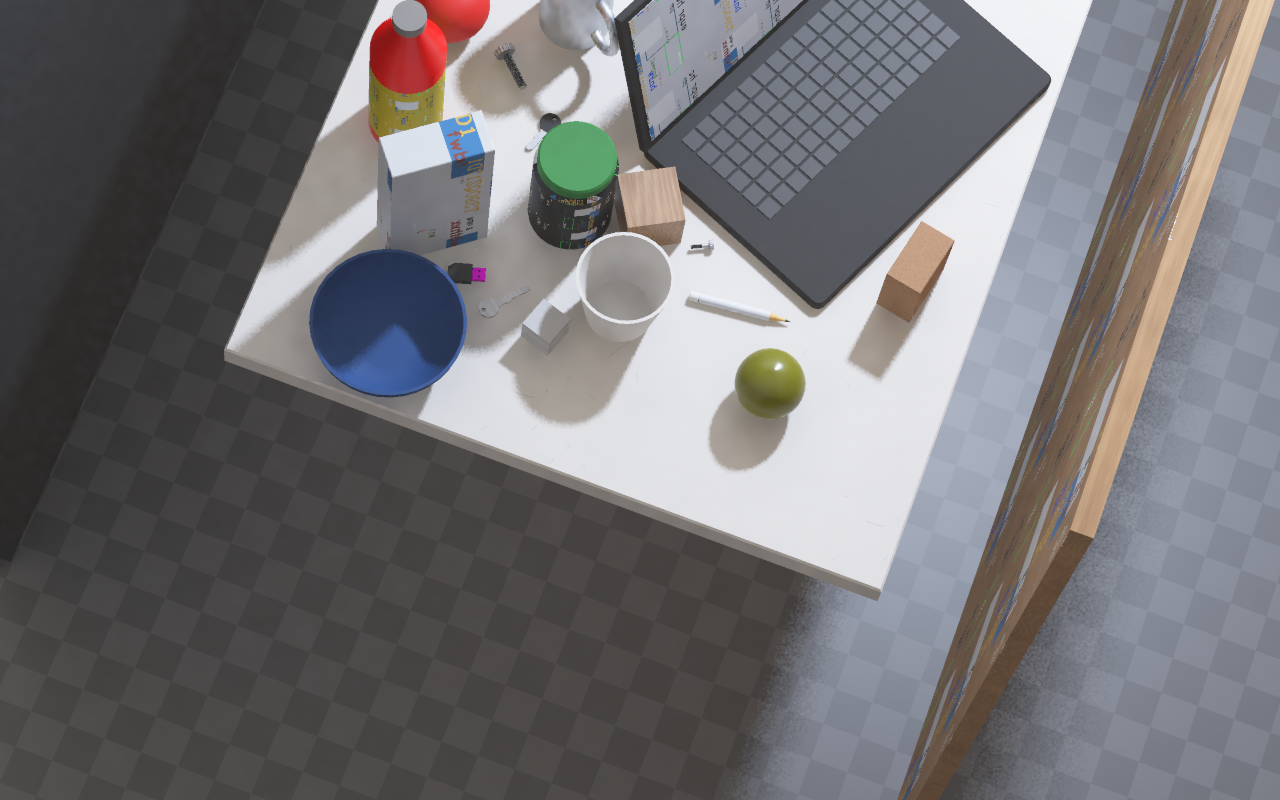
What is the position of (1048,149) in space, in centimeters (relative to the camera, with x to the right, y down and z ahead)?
(48.7, -29.9, 444.6)

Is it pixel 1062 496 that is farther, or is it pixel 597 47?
pixel 597 47

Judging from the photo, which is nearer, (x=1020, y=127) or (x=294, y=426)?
(x=1020, y=127)

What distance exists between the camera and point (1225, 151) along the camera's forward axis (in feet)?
14.641

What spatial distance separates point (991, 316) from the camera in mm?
4363

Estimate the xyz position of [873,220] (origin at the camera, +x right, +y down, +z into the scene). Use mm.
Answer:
(213, -164, 3405)

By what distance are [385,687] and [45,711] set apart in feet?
1.231

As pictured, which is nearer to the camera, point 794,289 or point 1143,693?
point 794,289

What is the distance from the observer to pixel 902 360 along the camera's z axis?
3372mm

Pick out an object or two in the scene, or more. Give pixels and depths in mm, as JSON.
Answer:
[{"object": "key", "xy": [496, 304], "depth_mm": 3358}, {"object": "bottle", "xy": [406, 72], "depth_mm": 3259}]

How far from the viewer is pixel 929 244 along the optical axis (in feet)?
10.953

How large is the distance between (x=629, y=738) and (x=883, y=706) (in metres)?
0.289

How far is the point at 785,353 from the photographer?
331.0 centimetres

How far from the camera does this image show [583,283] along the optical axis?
10.902 ft

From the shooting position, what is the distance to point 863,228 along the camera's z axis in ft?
11.161

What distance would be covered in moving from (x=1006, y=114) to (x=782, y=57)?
0.703ft

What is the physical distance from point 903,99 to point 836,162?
0.092 meters

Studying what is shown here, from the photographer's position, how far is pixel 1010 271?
4.386m
